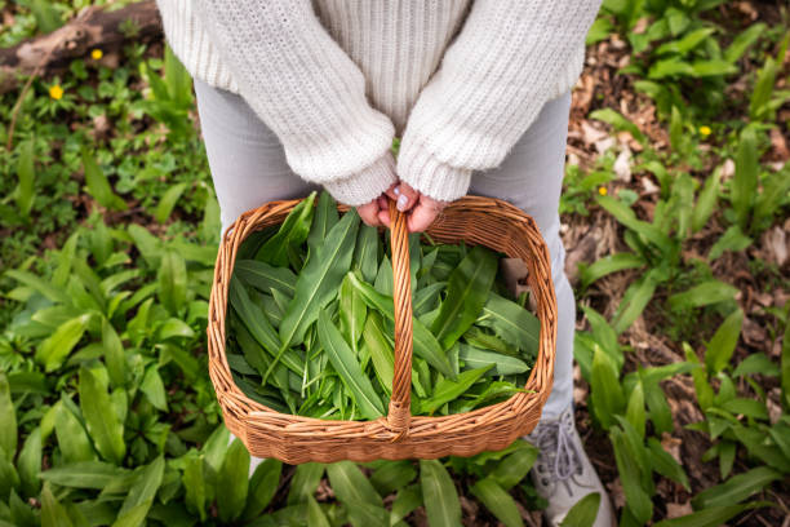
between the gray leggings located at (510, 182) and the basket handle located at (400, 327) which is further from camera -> Of the gray leggings located at (510, 182) and the basket handle located at (400, 327), the one with the larger depth is the gray leggings.
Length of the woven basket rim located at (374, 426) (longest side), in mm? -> Based on the photo, the length of the woven basket rim located at (374, 426) is estimated at 388 mm.
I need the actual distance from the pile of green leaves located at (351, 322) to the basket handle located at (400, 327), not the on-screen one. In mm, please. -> Straight-line distance, the pile of green leaves located at (351, 322) to the basket handle located at (400, 327): 198 mm.
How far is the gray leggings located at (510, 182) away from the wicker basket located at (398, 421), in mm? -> Going straight from the gray leggings located at (510, 182) to the wicker basket located at (398, 421) covers 317 mm.
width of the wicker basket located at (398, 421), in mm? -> The wicker basket located at (398, 421) is approximately 400 mm in width.
